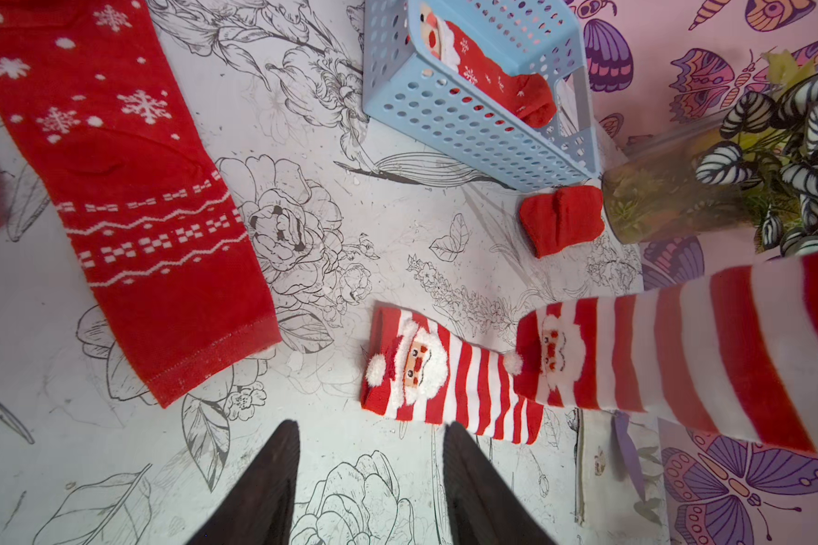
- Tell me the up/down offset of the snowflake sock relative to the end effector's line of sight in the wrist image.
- up: 44 mm
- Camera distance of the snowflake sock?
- approximately 170 mm
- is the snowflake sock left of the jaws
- yes
